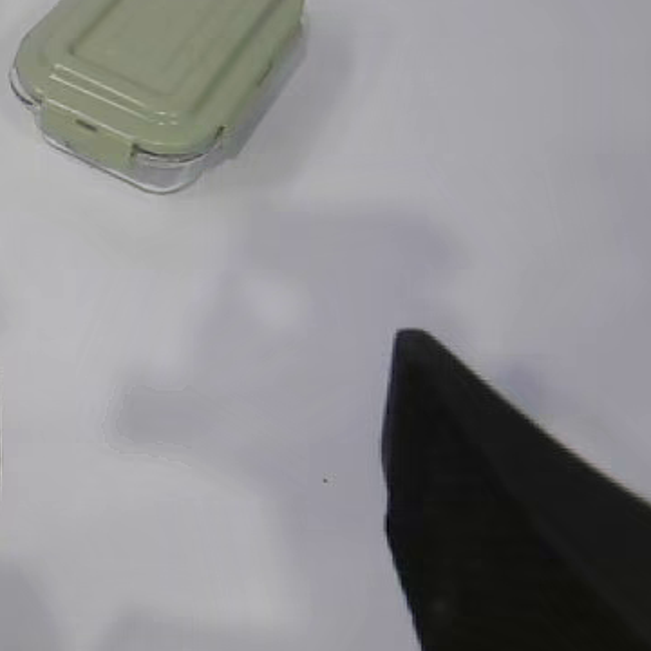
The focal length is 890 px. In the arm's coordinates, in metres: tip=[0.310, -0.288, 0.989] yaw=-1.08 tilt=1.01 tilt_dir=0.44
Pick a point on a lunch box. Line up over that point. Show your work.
Lunch box: pixel (160, 44)
Where the gripper would land: (127, 640)
Error right in the image ≈ 0.009 m
Error up in the image ≈ 0.237 m
Image right, in the arm's axes = (cos(yaw), sin(yaw)) = (cos(-1.08), sin(-1.08)) = (0.471, -0.882)
Image up, in the arm's axes = (-sin(yaw), cos(yaw)) = (0.882, 0.471)
Move = error right × image right + error up × image up = 0.009 × (0.471, -0.882) + 0.237 × (0.882, 0.471) = (0.213, 0.104) m
Target = tip + move = (0.310, -0.288) + (0.213, 0.104) = (0.523, -0.184) m
Distance to move = √(0.213² + 0.104²) = 0.237 m
Lined up before the move (within 0.02 m)? 0.237 ≥ 0.02, so no
